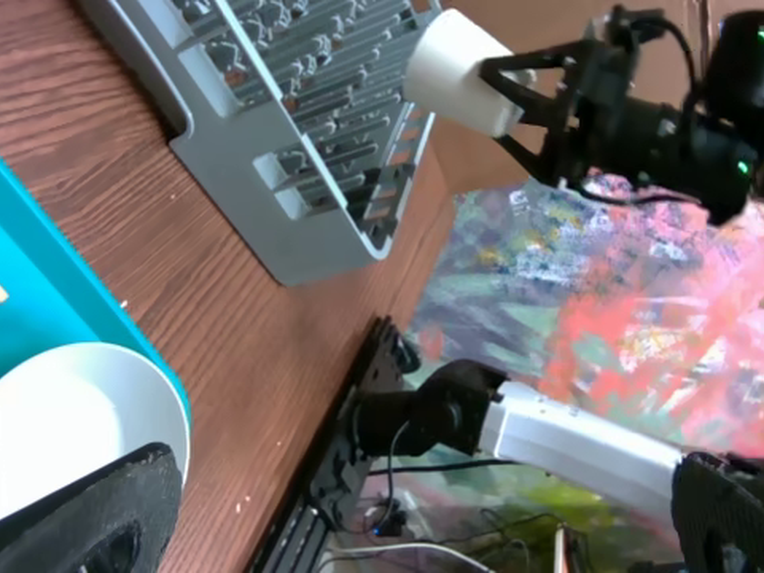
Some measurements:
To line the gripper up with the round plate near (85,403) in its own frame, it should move 8 in left and 5 in down.
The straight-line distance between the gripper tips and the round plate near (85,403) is 11 in.
